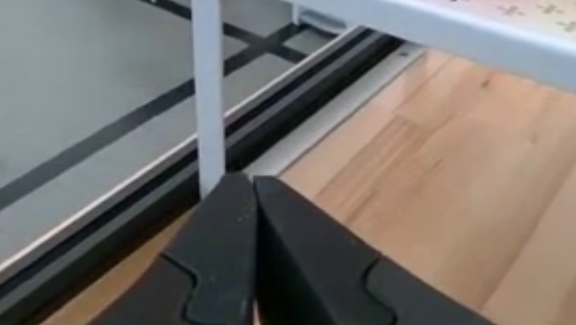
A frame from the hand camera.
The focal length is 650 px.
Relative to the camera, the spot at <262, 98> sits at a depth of 36.7 centimeters.
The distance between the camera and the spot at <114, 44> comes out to 209.6 centimeters.
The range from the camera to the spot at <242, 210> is 9.1 centimeters.
